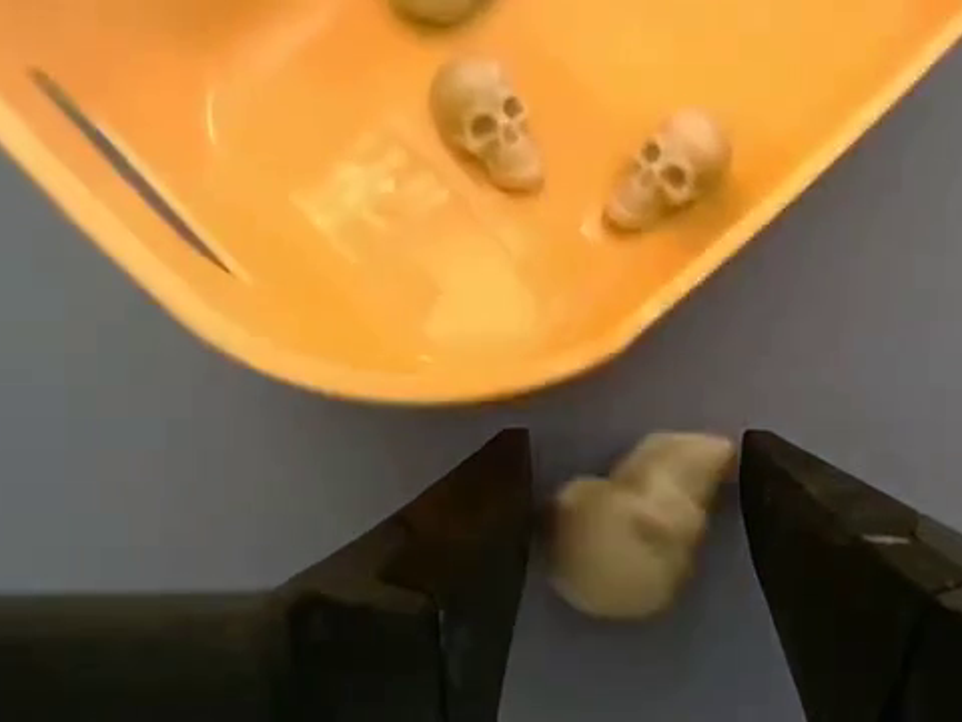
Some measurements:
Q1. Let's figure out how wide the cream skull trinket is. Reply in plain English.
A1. The real width of the cream skull trinket is roughly 2.3 centimeters.

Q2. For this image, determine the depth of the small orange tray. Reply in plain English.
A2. The depth of the small orange tray is 11.4 centimeters.

